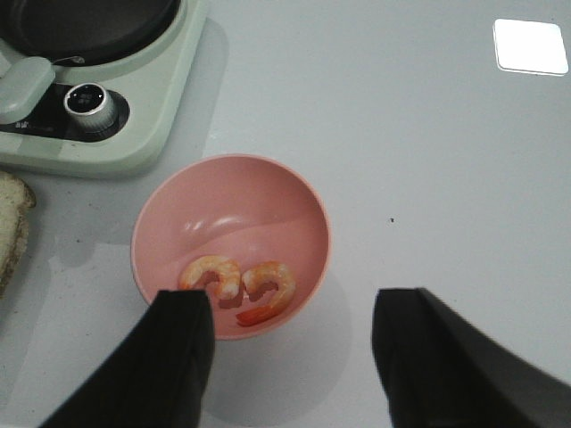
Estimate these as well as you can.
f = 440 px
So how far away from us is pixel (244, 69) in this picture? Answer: 44.5cm from the camera.
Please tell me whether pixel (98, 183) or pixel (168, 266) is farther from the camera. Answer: Pixel (98, 183) is further.
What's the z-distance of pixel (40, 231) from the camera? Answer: I'd say 36.4cm.
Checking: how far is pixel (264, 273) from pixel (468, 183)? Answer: They're about 19.7cm apart.
